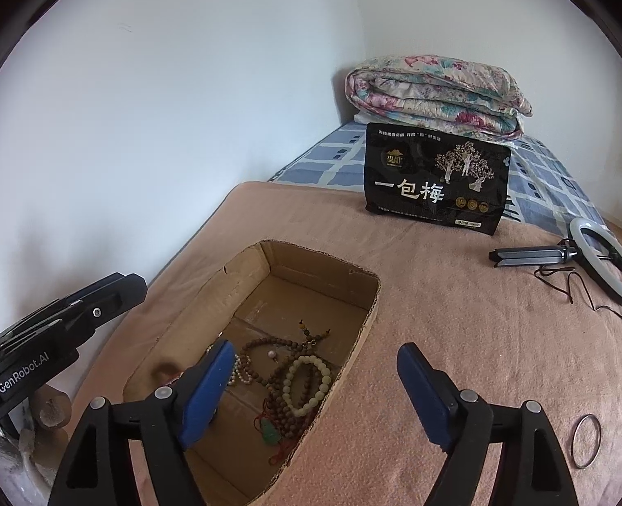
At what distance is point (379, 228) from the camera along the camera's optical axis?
396 millimetres

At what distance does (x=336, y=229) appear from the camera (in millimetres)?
407

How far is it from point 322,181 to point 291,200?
0.408ft

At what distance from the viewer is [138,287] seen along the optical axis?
0.125 meters

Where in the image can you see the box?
[354, 350]

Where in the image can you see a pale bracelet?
[307,383]

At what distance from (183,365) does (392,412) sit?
0.759 ft

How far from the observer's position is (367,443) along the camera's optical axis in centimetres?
17.5

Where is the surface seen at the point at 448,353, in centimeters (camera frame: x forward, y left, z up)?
(22.5, -14.8, -10.5)

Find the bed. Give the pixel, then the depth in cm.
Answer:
[454, 317], 25.5 cm

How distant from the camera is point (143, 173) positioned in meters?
0.344

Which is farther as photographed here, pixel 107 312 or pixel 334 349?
pixel 334 349

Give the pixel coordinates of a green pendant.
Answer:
(269, 432)

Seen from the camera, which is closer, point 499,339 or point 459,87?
point 499,339

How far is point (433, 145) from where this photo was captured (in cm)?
32.5

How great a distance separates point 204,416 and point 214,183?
502mm

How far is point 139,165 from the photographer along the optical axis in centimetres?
33.2

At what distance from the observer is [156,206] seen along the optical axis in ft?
1.257

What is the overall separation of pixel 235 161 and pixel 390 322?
0.473 m

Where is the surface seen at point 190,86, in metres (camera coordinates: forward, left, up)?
(0.367, 0.231, 0.326)

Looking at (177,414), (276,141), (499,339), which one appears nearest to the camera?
(177,414)
